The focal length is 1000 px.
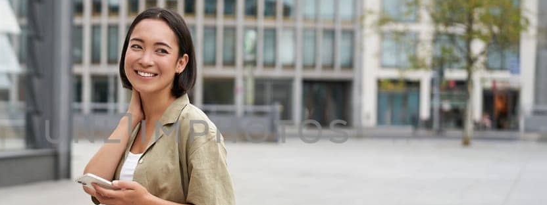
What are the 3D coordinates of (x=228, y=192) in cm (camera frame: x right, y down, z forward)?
(-13, 27, 292)

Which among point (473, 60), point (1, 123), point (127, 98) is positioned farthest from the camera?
point (127, 98)

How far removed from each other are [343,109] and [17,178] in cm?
5241

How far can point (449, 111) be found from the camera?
212 ft

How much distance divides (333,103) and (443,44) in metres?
24.1

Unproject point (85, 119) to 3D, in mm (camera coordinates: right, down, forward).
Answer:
(-7902, 729, 41624)

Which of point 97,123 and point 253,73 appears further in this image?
point 253,73

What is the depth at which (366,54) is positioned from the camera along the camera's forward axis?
2583 inches

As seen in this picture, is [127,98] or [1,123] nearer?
[1,123]

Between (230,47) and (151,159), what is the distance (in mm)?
62049

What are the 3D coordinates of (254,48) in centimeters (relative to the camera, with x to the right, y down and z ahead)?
(-124, -345, 6440)

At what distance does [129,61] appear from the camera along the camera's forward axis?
295cm

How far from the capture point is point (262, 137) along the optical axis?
1500 inches

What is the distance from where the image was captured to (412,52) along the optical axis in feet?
143

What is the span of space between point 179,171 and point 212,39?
61.9m

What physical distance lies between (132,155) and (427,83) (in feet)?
213

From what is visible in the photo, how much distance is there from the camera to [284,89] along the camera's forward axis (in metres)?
66.0

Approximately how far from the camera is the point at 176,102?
2.99m

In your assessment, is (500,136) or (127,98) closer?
(500,136)

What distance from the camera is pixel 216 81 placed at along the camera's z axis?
64841 millimetres

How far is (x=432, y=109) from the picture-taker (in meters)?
66.6

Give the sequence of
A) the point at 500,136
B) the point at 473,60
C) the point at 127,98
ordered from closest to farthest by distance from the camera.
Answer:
the point at 473,60 < the point at 500,136 < the point at 127,98

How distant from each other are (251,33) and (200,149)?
61.7 metres
